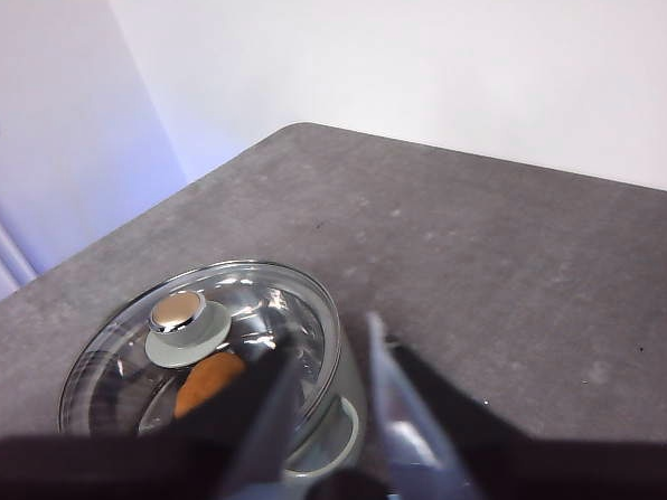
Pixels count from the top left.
The surface at column 560, row 3 is it farther from camera than the surface at column 114, row 422? Reply YES or NO.
Answer:
YES
Which is further into the scene, the surface at column 185, row 286 or the surface at column 68, row 10?
Answer:
the surface at column 68, row 10
i need the depth for the surface at column 429, row 43
Answer:
80 cm
Work out how far the surface at column 224, row 465 is from the surface at column 68, row 10.
Answer:
150 cm
I'm trying to tell which is farther from the camera, the surface at column 85, row 288 or the surface at column 224, row 465.
Answer:
the surface at column 85, row 288
